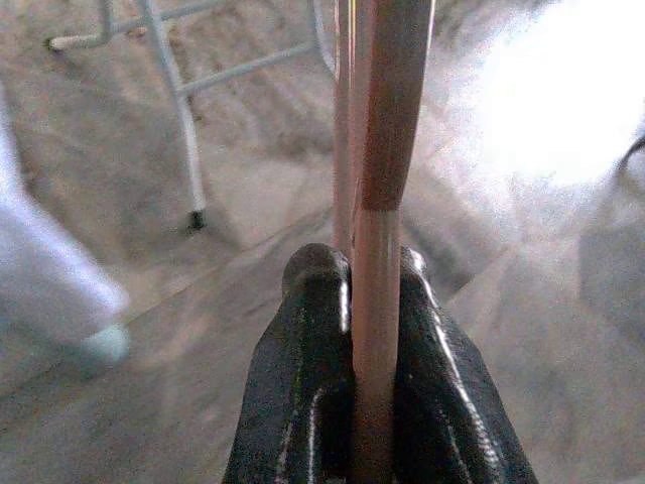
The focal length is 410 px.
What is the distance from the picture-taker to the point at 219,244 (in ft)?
2.56

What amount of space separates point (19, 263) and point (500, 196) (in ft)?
2.98

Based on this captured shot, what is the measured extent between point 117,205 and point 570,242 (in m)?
0.97

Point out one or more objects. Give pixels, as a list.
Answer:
- pink hanger (383,151)

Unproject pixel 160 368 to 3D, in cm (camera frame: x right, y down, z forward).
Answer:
(-26.7, 20.3, 65.4)

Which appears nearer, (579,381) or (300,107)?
(579,381)

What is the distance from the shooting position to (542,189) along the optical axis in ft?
3.18

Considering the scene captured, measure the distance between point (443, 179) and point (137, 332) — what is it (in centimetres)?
70.1

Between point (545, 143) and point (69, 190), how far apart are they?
111.3 cm

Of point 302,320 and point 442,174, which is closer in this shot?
point 302,320

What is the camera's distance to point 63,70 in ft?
2.97

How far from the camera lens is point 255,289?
2.441ft

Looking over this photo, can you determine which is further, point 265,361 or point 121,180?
point 121,180

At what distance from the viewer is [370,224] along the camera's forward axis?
0.06 meters

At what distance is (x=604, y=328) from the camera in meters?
0.83

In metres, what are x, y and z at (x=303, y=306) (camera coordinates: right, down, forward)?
(-0.004, 0.011, 0.068)

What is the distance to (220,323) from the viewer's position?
0.70 metres

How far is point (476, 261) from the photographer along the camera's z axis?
0.84m
